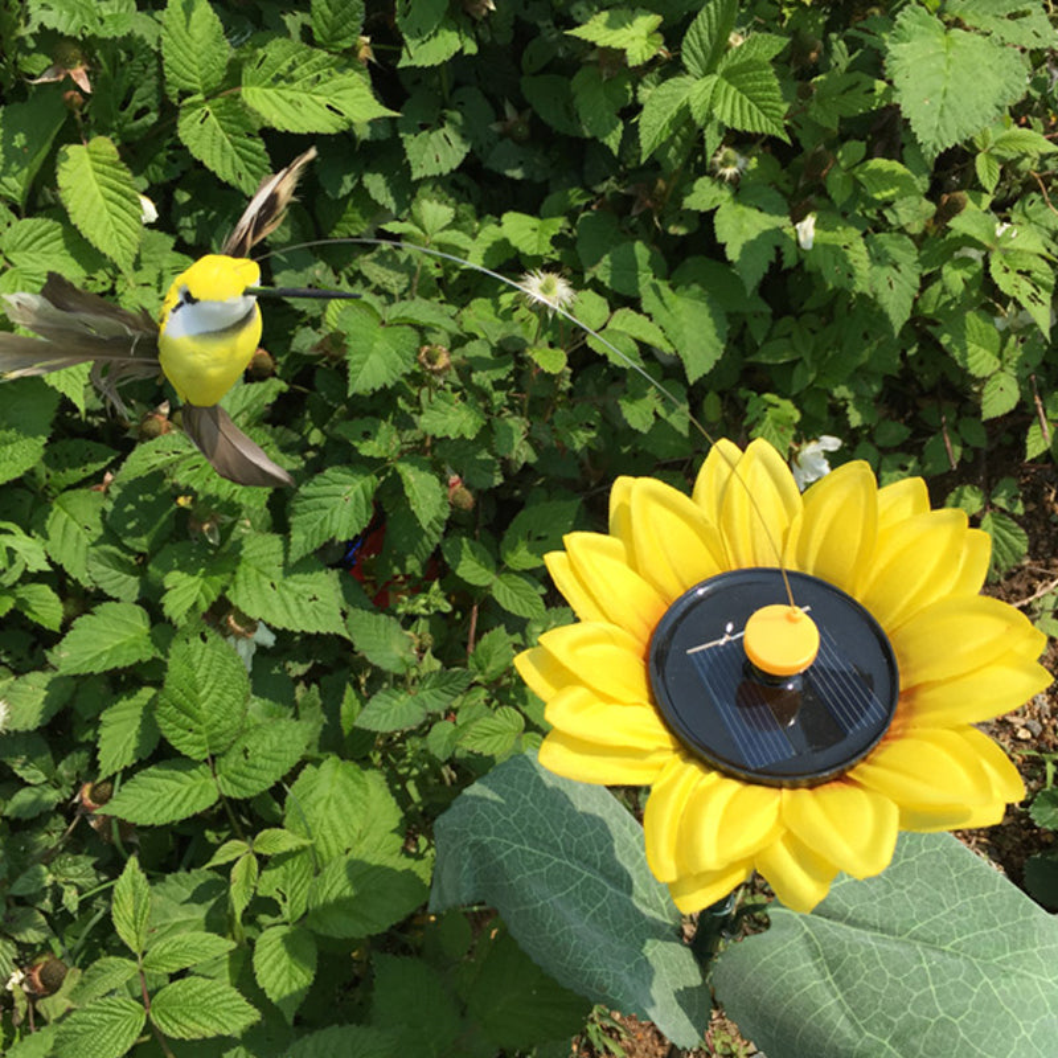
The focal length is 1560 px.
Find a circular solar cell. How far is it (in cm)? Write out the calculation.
Position in the image: (763, 701)
Edge pixels: (652, 646), (890, 714)
Apparent size = √((890 - 652)² + (714 - 646)²) = 248 px
Physical size ≈ 8.5 cm
Distance from the camera = focal length · physical size / apparent size = 1560 · 8.5 / 248 = 53.5 cm
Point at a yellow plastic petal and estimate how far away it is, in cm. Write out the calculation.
Position in the image: (935, 775)
Edge pixels: (849, 778), (1008, 773)
Apparent size = √((1008 - 849)² + (778 - 773)²) = 159 px
Physical size ≈ 5.1 cm
Distance from the camera = focal length · physical size / apparent size = 1560 · 5.1 / 159 = 50.0 cm
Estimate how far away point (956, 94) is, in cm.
89.1
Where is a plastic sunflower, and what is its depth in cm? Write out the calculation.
Position in the image: (782, 671)
Edge pixels: (520, 655), (1040, 691)
Apparent size = √((1040 - 520)² + (691 - 655)²) = 521 px
Physical size ≈ 17.8 cm
Distance from the camera = focal length · physical size / apparent size = 1560 · 17.8 / 521 = 53.3 cm
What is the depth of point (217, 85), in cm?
88.8
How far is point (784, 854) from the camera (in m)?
0.501
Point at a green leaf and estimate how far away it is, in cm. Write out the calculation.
Position in the image: (578, 899)
Edge pixels: (464, 791), (705, 1021)
Apparent size = √((705 - 464)² + (1021 - 791)²) = 333 px
Physical size ≈ 14.5 cm
Distance from the camera = focal length · physical size / apparent size = 1560 · 14.5 / 333 = 67.9 cm
